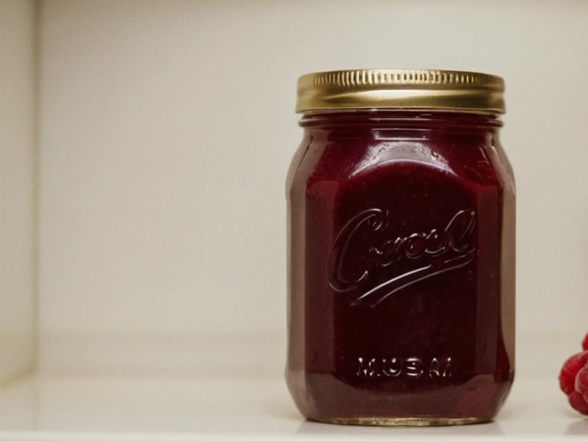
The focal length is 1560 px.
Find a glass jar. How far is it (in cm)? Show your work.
Location: (399, 249)
Edge pixels: (399, 423), (401, 73)
Size in the image = √((401 − 399)² + (423 − 73)²) = 350 px
Real size ≈ 11.1 cm
Depth = focal length × real size ÷ size in the image = 1560 × 11.1 ÷ 350 = 49.5 cm
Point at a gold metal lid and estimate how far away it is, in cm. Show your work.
Location: (401, 90)
Edge pixels: (296, 90), (503, 92)
Size in the image = √((503 − 296)² + (92 − 90)²) = 207 px
Real size ≈ 6.5 cm
Depth = focal length × real size ÷ size in the image = 1560 × 6.5 ÷ 207 = 49.0 cm
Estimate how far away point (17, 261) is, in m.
0.608
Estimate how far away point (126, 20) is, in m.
0.630
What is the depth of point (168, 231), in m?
0.628
